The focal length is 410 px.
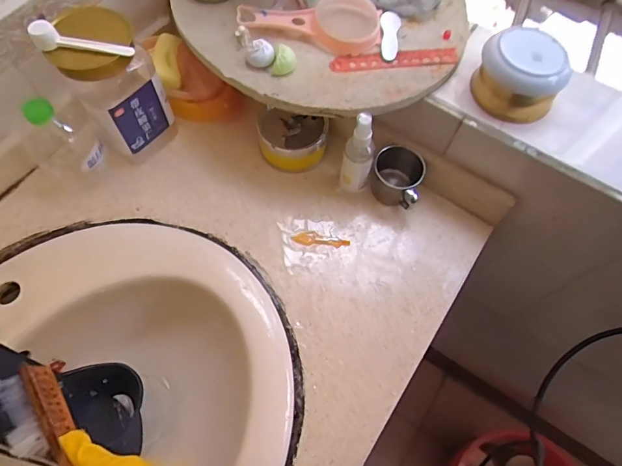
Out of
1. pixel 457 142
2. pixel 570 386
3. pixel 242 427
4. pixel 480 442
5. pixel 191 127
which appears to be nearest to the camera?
pixel 242 427

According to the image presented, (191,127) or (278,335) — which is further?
(191,127)

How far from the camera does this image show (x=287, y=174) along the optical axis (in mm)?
612

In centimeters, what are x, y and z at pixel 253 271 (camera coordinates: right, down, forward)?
(-7.5, 4.9, 53.8)

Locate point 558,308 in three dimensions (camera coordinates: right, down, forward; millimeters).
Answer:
(455, 139, 762)

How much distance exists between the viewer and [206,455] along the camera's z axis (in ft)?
1.60

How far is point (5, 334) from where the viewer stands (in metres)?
0.48

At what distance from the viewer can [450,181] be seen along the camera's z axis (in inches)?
22.65

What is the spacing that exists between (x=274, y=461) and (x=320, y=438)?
0.180 feet

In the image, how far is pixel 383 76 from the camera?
0.50 m

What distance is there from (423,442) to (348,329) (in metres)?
0.96

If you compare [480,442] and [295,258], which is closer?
[295,258]

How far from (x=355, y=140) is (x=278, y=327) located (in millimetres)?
246

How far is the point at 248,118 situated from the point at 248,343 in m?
0.33

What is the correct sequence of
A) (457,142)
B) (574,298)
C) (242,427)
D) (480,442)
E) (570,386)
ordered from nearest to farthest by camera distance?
(242,427) < (457,142) < (574,298) < (570,386) < (480,442)

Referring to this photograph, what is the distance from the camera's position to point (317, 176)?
61.1 centimetres

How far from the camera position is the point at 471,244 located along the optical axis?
1.882 ft

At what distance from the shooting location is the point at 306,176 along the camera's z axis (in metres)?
0.61

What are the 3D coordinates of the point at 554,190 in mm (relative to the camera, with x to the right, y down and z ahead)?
(309, -54, 527)

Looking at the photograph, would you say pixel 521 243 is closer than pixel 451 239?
No

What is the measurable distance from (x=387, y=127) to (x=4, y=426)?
0.52 meters

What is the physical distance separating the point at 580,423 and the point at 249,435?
0.94m

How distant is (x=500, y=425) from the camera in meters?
1.22
